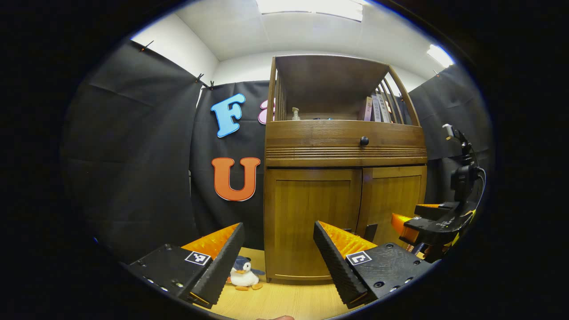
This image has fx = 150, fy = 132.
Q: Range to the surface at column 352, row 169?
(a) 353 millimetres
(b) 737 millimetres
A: a
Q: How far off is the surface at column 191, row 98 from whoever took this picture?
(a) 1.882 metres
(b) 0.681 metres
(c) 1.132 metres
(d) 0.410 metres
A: b
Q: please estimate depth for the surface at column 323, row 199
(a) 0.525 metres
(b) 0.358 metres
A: b
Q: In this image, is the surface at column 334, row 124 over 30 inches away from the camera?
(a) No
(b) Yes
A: a
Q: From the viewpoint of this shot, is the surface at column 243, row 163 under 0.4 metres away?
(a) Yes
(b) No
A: b
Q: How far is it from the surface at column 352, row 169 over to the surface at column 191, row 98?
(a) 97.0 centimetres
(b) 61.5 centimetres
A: a
